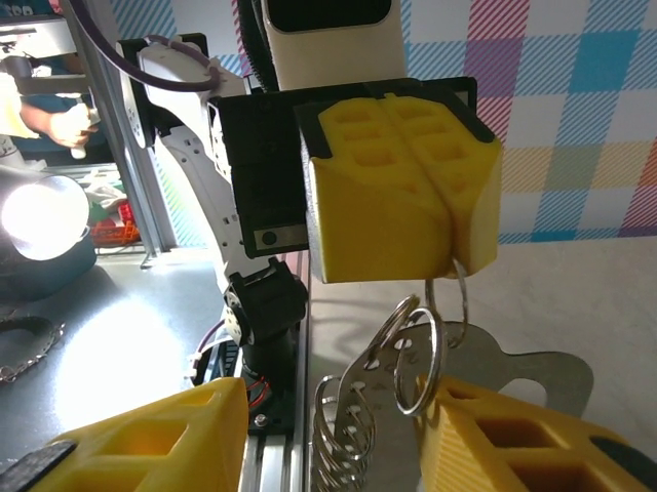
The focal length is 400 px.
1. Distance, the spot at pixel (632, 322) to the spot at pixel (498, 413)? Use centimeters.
62.6 centimetres
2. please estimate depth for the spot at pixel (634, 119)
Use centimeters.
67.7 centimetres
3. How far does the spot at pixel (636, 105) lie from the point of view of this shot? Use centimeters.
66.5 centimetres
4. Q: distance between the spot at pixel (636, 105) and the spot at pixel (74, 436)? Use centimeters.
86.4 centimetres
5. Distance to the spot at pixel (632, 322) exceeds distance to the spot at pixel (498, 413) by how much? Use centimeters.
47.9 centimetres
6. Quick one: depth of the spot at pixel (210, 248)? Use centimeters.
45.3 centimetres
